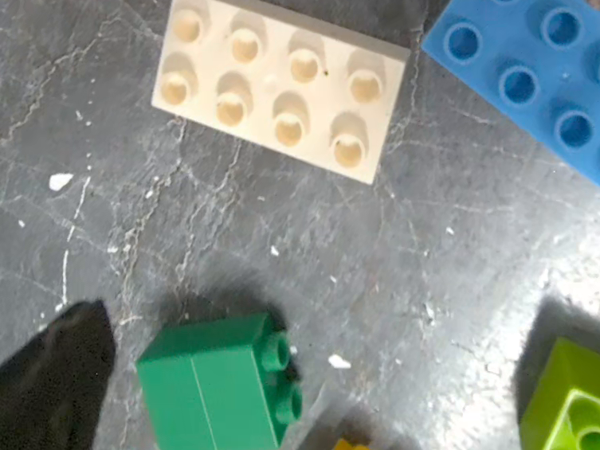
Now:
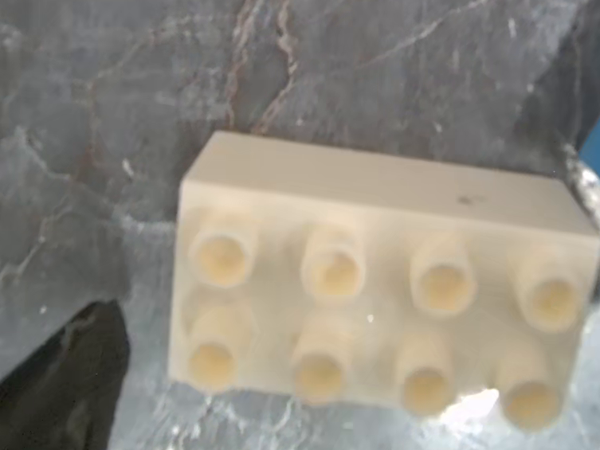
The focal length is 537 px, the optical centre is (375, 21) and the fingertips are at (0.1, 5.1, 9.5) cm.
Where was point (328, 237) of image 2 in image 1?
[245, 28]
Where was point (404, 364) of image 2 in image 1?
[279, 115]
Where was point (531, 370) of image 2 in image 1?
[353, 134]
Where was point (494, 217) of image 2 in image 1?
[341, 39]
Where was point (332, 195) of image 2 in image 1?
[254, 10]
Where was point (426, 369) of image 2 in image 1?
[291, 121]
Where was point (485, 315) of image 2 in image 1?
[328, 94]
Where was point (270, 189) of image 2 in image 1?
[221, 0]
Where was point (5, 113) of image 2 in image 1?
out of view
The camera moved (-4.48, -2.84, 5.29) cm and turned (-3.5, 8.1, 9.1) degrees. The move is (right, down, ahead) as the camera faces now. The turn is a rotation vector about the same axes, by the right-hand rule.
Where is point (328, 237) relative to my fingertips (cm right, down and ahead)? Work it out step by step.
In image 1: (245, 28)
Lens distortion: small
Without the rotation = (245, 28) rotated by (3.5, -8.1, -9.1) degrees = (162, 22)
Disparity in y = 22 − 237 = -215 px
Pixels from centre = 22 − 21 = 1 px
Depth = (focal length × move down − pixels from centre × move ahead) / disparity = (537 × (-2.84) − 1 × 5.29) / (-215) = (-1525.08 − 5.29) / (-215) = -1530.37 / (-215) = 7.1 cm
Right of the camera ≈ -0.6 cm
Down from the camera ≈ 2.7 cm
From the fingertips = (right, down, depth) − fingertips = (-0.6, 2.7, 7.1) − (0.1, 5.1, 9.5) = (-0.7, -2.4, -2.4) cm
Is that point where the fingertips would close? no
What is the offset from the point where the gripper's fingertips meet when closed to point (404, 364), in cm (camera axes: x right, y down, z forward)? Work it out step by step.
In image 1: (279, 115)
Lens distortion: small
Without the rotation = (279, 115) rotated by (3.5, -8.1, -9.1) degrees = (214, 105)
Disparity in y = 105 − 364 = -259 px
Pixels from centre = 105 − 21 = 84 px
Depth = (focal length × move down − pixels from centre × move ahead) / disparity = (537 × (-2.84) − 84 × 5.29) / (-259) = (-1525.08 − 444.36) / (-259) = -1969.44 / (-259) = 7.6 cm
Right of the camera ≈ 0.4 cm
Down from the camera ≈ 4.5 cm
From the fingertips = (right, down, depth) − fingertips = (0.4, 4.5, 7.6) − (0.1, 5.1, 9.5) = (0.3, -0.6, -1.9) cm
Is that point where the fingertips would close? maybe
